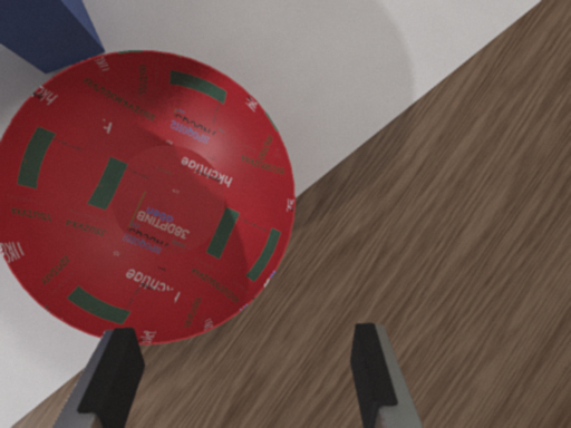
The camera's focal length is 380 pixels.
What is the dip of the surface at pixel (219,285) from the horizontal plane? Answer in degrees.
Around 51°.
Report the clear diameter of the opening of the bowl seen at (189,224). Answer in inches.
Around 6.6 in.
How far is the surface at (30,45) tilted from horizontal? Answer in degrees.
Around 90°.
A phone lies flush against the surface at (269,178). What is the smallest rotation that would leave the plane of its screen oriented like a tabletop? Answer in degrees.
Around 55°.
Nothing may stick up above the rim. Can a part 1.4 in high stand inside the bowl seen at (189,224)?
Yes.
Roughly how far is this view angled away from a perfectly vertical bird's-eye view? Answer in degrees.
Around 7°.
